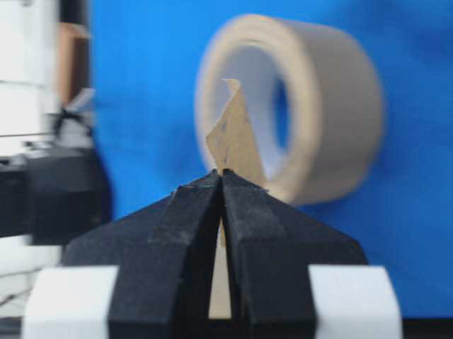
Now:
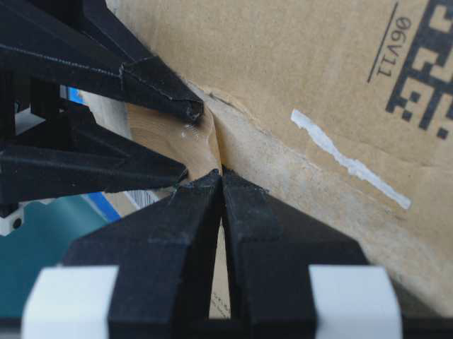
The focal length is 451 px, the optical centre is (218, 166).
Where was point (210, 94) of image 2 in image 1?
out of view
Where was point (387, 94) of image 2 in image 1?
out of view
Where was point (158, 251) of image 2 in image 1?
on the gripper
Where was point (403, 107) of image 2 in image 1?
out of view
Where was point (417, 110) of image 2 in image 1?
out of view
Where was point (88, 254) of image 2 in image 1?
on the gripper
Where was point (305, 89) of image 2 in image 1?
out of view
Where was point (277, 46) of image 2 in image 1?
out of view
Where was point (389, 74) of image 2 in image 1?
out of view
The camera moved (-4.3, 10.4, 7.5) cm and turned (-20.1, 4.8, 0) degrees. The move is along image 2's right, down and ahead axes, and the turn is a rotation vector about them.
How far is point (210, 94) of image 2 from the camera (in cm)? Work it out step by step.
Match in image 1: out of view, so can't triangulate
Estimated depth ≈ 16.3 cm
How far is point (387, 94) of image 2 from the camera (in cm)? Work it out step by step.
Match in image 1: out of view, so can't triangulate
Estimated depth ≈ 10.8 cm
